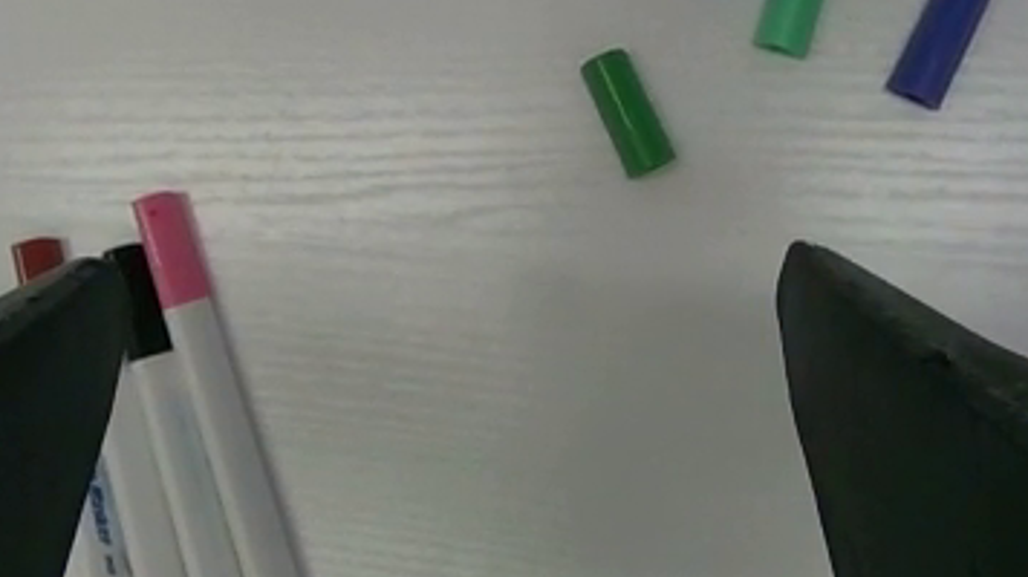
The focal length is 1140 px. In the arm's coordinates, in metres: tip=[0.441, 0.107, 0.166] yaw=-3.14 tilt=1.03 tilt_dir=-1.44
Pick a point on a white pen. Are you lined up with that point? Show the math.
White pen: at (166, 217)
Going straight down, the gripper lands at: (583, 288)
Error right in the image ≈ -0.108 m
Error up in the image ≈ 0.019 m
Image right, in the arm's axes = (cos(yaw), sin(yaw)) = (cos(-3.14), sin(-3.14)) = (-1.000, -0.002)
Image up, in the arm's axes = (-sin(yaw), cos(yaw)) = (0.002, -1.000)
Move = error right · image right + error up · image up = -0.108 · (-1.000, -0.002) + 0.019 · (0.002, -1.000) = (0.108, -0.019) m
New position = tip + move = (0.441, 0.107) + (0.108, -0.019) = (0.549, 0.088) m
Length of the move = √(0.108² + (-0.019)²) = 0.110 m
Lined up (within 0.02 m)? 0.110 ≥ 0.02, so no
